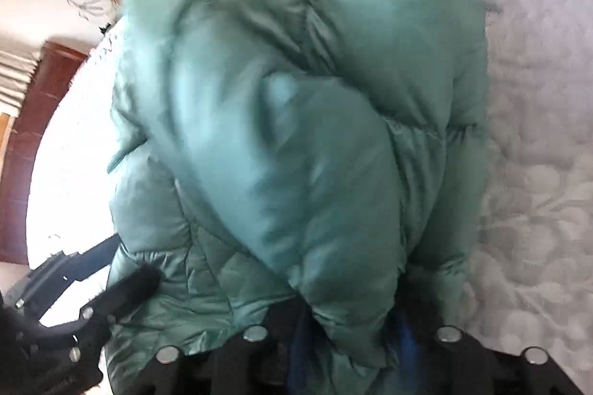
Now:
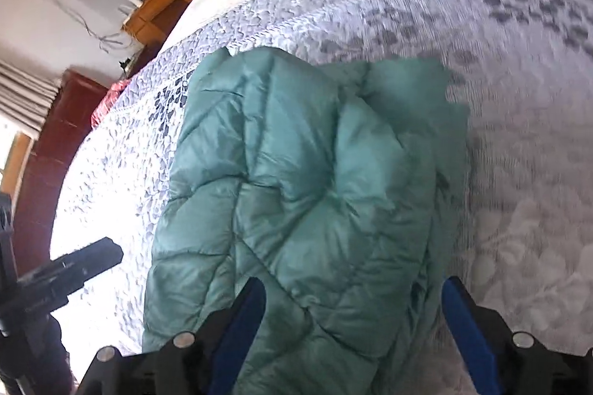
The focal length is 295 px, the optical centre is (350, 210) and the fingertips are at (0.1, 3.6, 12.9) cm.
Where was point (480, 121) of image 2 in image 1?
[527, 59]
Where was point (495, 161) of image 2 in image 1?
[547, 107]
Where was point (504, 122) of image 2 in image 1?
[553, 63]
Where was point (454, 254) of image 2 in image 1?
[502, 222]
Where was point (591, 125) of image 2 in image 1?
out of view
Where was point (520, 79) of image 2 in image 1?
[565, 18]
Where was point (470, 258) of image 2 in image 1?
[524, 228]
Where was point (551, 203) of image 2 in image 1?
out of view
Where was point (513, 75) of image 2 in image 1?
[557, 13]
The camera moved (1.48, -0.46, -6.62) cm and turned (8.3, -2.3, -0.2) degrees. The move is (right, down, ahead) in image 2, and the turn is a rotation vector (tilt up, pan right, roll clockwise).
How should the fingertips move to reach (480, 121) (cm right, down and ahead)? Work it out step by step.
Same point in image 1: (527, 59)
Lens distortion: too large to triangulate
Estimated depth: about 23.1 cm
Right of the camera: about 11.4 cm
Down from the camera: about -7.7 cm
From the fingertips = (right, down, depth) - fingertips = (11.4, -7.7, 23.1) - (0.1, 3.6, 12.9) = (11.3, -11.3, 10.2) cm
Between the fingers? no
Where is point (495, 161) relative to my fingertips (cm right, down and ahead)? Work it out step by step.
Same point in image 1: (547, 107)
Lens distortion: too large to triangulate
Estimated depth: about 21.8 cm
Right of the camera: about 11.9 cm
Down from the camera: about -4.0 cm
From the fingertips = (right, down, depth) - fingertips = (11.9, -4.0, 21.8) - (0.1, 3.6, 12.9) = (11.8, -7.6, 8.9) cm
Between the fingers? no
